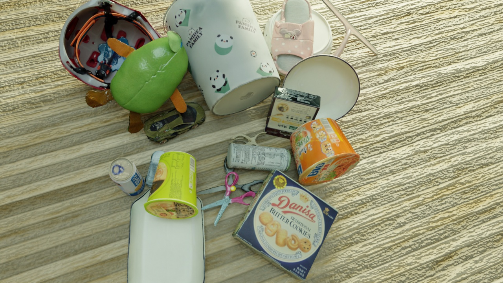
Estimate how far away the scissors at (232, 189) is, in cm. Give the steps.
Edges: (225, 158), (214, 225)
Actual size across the view ≈ 16.0 cm
Apparent size = √((225 - 214)² + (225 - 158)²) = 68 px
Focal length ≈ 360 px
Depth = focal length × actual size / apparent size = 360 × 16.0 / 68 = 84.7 cm
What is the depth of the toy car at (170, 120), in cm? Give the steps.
Edges: (146, 135), (203, 108)
Actual size across the view ≈ 15.5 cm
Apparent size = √((203 - 146)² + (135 - 108)²) = 63 px
Depth = focal length × actual size / apparent size = 360 × 15.5 / 63 = 88.6 cm
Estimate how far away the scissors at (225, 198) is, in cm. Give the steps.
Edges: (215, 226), (252, 191)
Actual size across the view ≈ 11.7 cm
Apparent size = √((252 - 215)² + (226 - 191)²) = 51 px
Depth = focal length × actual size / apparent size = 360 × 11.7 / 51 = 82.6 cm
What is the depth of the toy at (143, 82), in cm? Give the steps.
Edges: (87, 102), (185, 102)
Actual size across the view ≈ 22.1 cm
Apparent size = 185 - 87 = 98 px
Depth = focal length × actual size / apparent size = 360 × 22.1 / 98 = 81.2 cm
